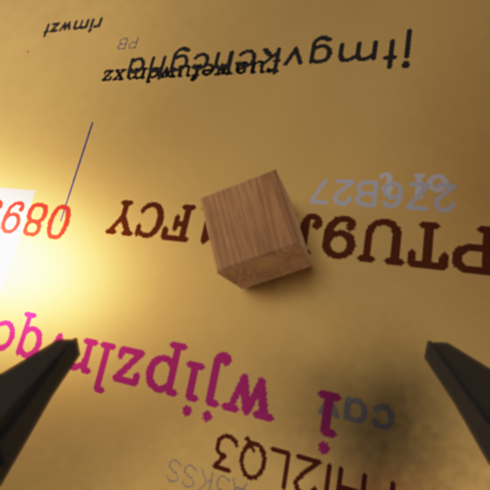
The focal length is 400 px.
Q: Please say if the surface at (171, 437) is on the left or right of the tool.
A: The surface at (171, 437)? left.
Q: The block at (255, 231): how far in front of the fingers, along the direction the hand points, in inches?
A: About 3.4 inches.
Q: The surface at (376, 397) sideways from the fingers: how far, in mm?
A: I'd say 57 millimeters to the right.
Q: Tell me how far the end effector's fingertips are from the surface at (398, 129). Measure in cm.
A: Roughly 16.7 centimeters.
